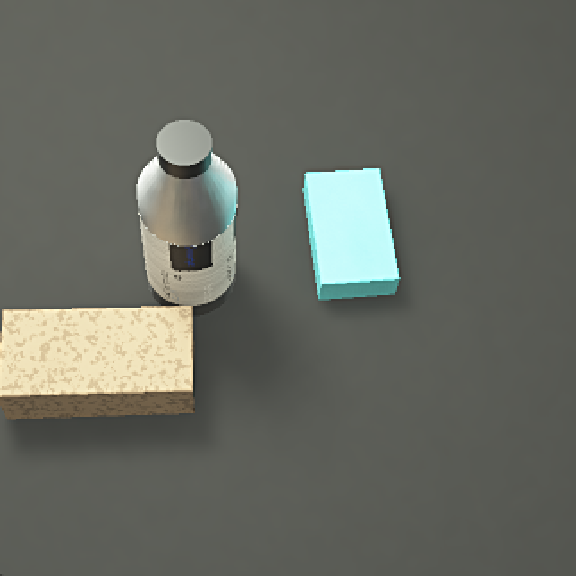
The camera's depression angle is 62°.
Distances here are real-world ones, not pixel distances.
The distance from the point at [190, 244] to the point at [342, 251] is 12.4 cm.
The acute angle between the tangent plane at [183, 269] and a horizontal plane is 90°.
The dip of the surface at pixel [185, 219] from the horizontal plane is 62°.
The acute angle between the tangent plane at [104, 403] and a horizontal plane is 90°.
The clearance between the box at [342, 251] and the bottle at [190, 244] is 5.3 cm.
